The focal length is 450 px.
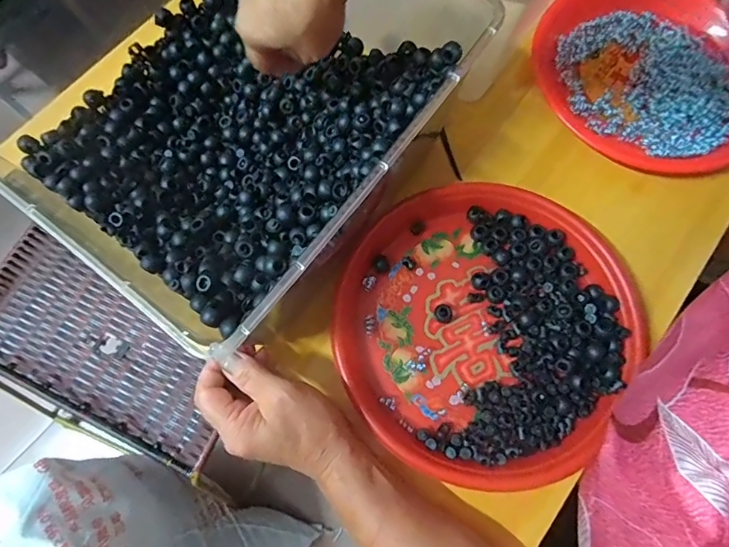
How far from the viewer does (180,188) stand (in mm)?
390

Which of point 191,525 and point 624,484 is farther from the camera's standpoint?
point 191,525

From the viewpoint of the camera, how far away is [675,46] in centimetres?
45.9

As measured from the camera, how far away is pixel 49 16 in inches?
39.39

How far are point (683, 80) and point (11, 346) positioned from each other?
82.1 centimetres

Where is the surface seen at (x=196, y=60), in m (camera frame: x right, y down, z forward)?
(-0.155, -0.196, 0.415)

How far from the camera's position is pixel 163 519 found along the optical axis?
0.566m

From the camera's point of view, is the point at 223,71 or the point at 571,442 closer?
the point at 571,442

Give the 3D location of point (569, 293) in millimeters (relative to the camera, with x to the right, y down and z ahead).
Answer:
(173, 17, 379)

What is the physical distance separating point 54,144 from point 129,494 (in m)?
0.427

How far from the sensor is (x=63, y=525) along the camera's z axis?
19.04 inches

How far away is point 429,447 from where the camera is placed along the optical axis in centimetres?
33.9

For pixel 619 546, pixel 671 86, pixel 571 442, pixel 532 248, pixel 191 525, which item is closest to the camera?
pixel 619 546

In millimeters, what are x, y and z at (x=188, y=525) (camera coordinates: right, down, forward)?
(-228, 328, 585)

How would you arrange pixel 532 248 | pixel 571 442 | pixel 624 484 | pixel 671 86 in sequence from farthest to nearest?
pixel 671 86, pixel 532 248, pixel 571 442, pixel 624 484

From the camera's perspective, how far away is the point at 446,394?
1.188 feet

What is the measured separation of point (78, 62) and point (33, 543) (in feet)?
3.484

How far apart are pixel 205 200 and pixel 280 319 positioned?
123 millimetres

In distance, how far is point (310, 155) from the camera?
0.378 meters

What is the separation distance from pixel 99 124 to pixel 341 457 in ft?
1.124

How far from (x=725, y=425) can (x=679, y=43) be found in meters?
0.418

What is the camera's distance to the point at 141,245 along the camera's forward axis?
35.7cm

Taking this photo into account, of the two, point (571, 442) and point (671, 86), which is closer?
point (571, 442)
